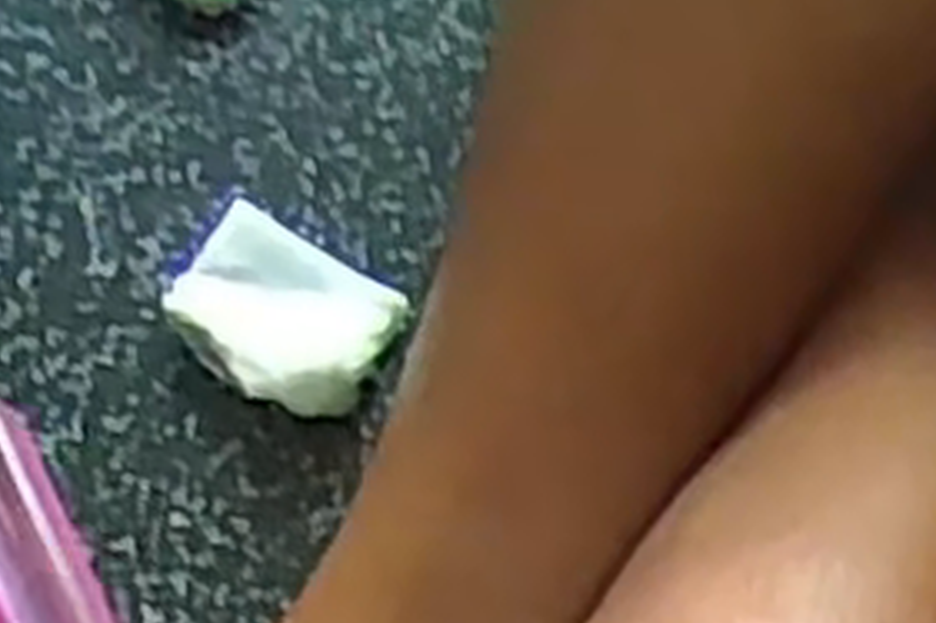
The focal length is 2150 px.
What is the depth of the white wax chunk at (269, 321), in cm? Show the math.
Endpoints: (189, 261), (375, 375)
Physical span ≈ 5.3 cm
Span in pixels = √((375 − 189)² + (375 − 261)²) = 218 px
Distance = focal length × physical span / span in pixels = 2150 × 5.3 / 218 = 52.3 cm
